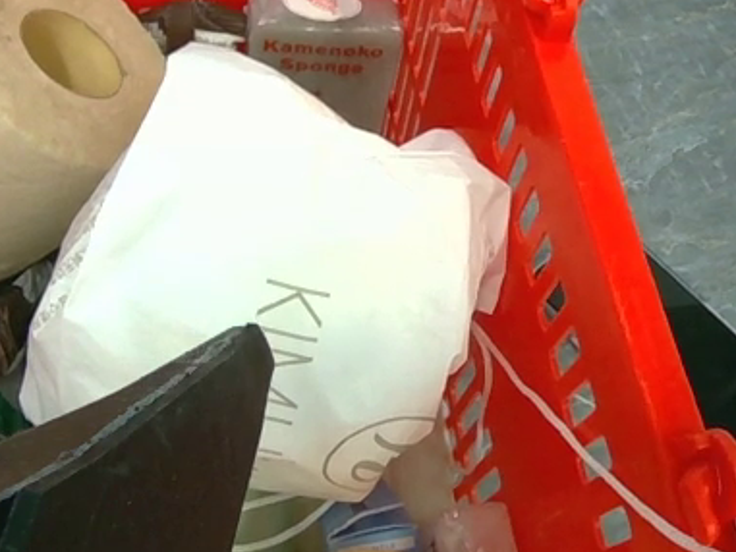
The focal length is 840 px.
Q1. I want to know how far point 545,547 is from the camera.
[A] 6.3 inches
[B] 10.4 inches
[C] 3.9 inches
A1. B

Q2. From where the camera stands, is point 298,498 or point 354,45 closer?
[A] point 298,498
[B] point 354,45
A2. A

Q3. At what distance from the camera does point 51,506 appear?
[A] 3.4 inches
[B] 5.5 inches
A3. A

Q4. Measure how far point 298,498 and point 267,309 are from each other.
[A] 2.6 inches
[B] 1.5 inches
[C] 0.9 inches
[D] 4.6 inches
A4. D

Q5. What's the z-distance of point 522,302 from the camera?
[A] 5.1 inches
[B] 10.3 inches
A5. B

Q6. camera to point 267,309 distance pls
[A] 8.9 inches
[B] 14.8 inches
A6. A

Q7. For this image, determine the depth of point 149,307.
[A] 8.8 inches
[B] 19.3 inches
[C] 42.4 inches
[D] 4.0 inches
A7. A

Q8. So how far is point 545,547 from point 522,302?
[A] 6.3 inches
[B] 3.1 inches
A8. B

